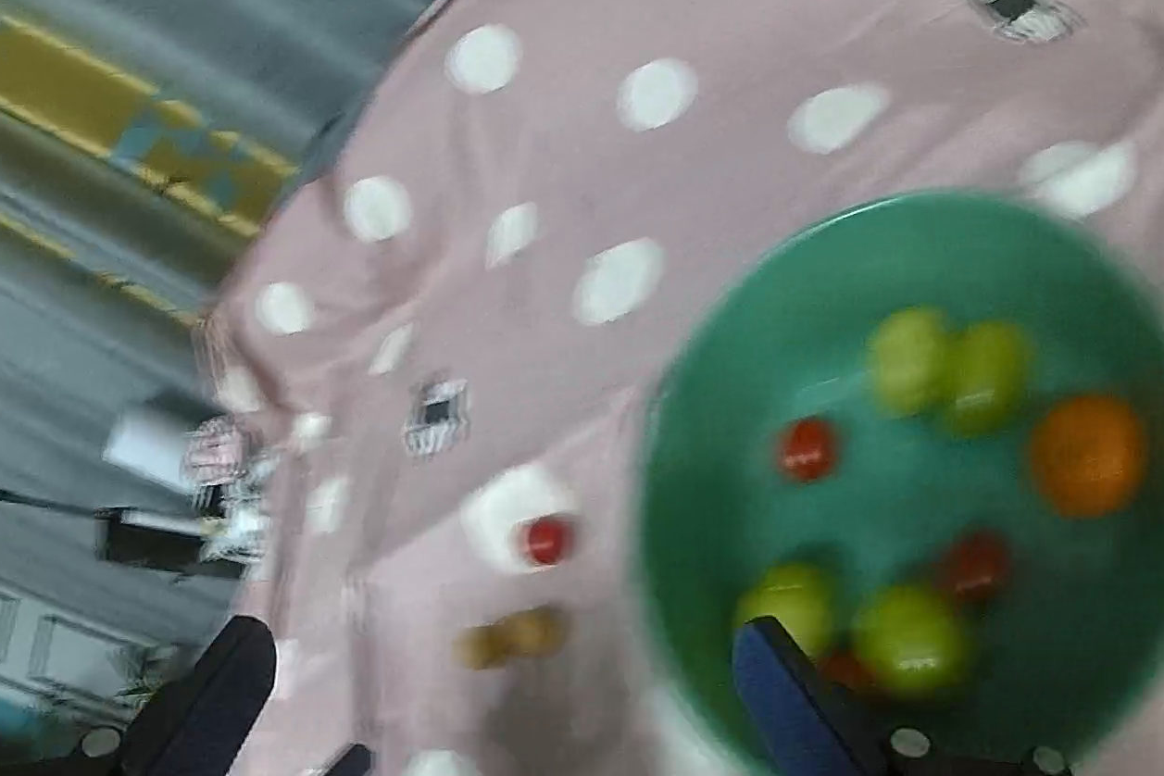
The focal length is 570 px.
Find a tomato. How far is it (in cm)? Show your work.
Position in the image: (548, 541)
Endpoints: (517, 540), (573, 540)
Size in the image = 573 - 517 = 56 px
True size: about 3.3 cm
Distance = focal length * true size / size in the image = 570 * 3.3 / 56 = 33.6 cm
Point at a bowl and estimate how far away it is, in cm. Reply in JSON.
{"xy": [701, 450], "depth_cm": 21.9}
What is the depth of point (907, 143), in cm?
21.8
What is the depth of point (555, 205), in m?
0.468
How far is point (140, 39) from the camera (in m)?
0.603
